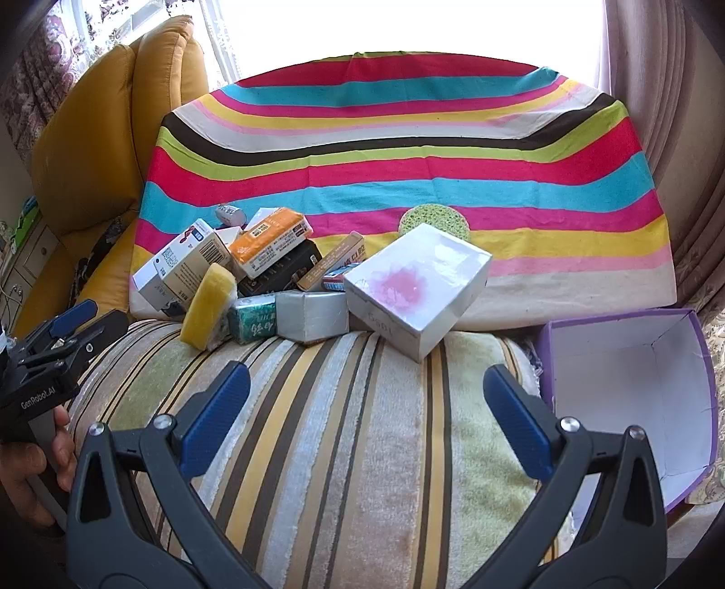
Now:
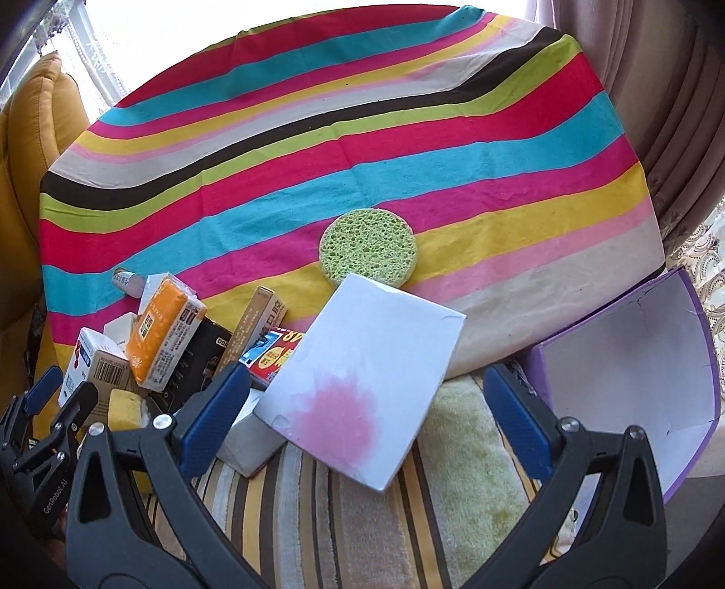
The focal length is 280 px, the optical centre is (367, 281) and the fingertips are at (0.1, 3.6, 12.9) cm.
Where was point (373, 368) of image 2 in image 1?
[428, 269]
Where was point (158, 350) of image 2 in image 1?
[267, 245]
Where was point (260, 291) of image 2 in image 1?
[354, 234]
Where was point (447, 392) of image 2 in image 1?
[471, 334]
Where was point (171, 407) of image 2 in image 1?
[255, 293]
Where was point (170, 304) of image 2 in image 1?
[288, 218]
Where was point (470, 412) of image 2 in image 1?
[488, 346]
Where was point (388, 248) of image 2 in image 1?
[449, 231]
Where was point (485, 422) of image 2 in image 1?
[498, 355]
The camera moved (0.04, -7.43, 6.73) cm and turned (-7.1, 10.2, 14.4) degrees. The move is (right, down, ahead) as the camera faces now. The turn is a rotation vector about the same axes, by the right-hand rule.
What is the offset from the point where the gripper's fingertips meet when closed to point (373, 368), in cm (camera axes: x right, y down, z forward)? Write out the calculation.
Match in image 1: (428, 269)
Lens distortion: small
Without the rotation = (428, 269) rotated by (7.1, -10.2, -14.4) degrees = (369, 226)
Parallax in y = 226 - 368 = -142 px
Pixels from centre = 226 - 281 = -55 px
Depth = (focal length * move down - pixels from centre * move ahead) / parallax = (280 * (-7.43) - (-55) * 6.73) / (-142) = (-2080.4 - (-370.15)) / (-142) = -1710.25 / (-142) = 12.0 cm
Right of the camera = (x - centre x) * depth / focal length = (373 - 367) * 12.0 / 280 = 0.3 cm
Down from the camera = (y - centre y) * depth / focal length = (368 - 281) * 12.0 / 280 = 3.7 cm
From the fingertips = (right, down, depth) - fingertips = (0.3, 3.7, 12.0) - (0.1, 3.6, 12.9) = (0.2, 0.1, -0.9) cm
Would closing now pinch that exact spot? yes
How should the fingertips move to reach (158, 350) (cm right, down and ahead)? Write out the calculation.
Match in image 1: (267, 245)
Lens distortion: too large to triangulate
Depth ≈ 13.7 cm
Right of the camera ≈ -13.3 cm
Down from the camera ≈ 4.4 cm
From the fingertips = (right, down, depth) - fingertips = (-13.3, 4.4, 13.7) - (0.1, 3.6, 12.9) = (-13.4, 0.8, 0.8) cm
Would closing now pinch that exact spot? no
